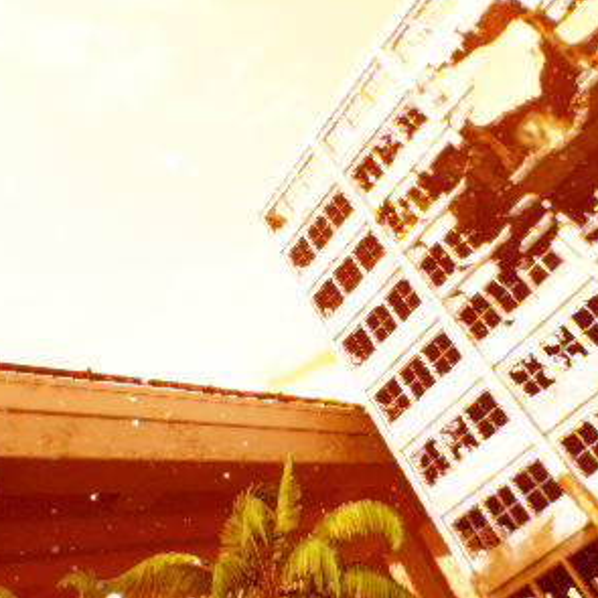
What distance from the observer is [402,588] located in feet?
46.0

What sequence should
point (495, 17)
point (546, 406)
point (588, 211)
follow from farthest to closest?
point (588, 211) → point (495, 17) → point (546, 406)

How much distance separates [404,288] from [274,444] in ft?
29.6

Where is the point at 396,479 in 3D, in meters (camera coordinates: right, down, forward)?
(4.94, 9.25, 32.37)

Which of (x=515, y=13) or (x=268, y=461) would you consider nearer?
(x=268, y=461)

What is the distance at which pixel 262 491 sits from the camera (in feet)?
55.8

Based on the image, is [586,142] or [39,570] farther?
[586,142]

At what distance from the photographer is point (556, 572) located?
83.9 feet

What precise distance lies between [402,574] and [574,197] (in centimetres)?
5258

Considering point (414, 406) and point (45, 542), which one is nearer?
point (45, 542)

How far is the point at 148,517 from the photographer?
24.2 m

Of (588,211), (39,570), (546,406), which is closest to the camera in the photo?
(546,406)

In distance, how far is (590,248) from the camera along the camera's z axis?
21785mm

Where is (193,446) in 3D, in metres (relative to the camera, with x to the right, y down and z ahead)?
(-3.77, 5.38, 22.92)

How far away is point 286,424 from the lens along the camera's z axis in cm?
2700

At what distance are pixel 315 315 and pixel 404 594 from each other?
17.1 meters

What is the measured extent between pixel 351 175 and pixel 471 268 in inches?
324

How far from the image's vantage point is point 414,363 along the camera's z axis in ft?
90.8

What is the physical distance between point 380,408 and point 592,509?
29.8 feet

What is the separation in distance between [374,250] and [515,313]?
9.32m

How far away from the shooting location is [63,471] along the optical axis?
1972cm

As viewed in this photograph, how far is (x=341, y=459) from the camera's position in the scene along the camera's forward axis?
2823cm

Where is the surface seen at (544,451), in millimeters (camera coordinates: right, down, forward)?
(8126, 5104, 21219)
